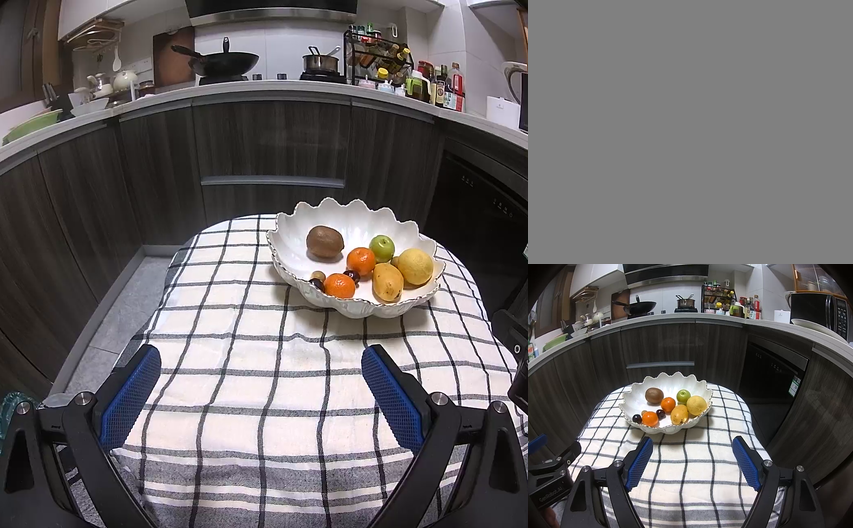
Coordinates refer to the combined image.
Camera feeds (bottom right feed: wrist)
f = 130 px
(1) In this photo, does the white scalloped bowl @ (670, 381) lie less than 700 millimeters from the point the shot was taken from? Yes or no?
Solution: Yes
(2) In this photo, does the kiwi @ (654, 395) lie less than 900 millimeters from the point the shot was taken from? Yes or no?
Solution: Yes
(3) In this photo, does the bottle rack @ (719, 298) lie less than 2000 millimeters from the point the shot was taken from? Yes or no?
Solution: Yes
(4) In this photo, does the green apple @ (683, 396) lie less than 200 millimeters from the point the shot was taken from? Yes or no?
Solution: No
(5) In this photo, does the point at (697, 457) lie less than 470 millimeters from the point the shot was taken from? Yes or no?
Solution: Yes
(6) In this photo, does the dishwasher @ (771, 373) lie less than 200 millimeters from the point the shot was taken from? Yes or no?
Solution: No
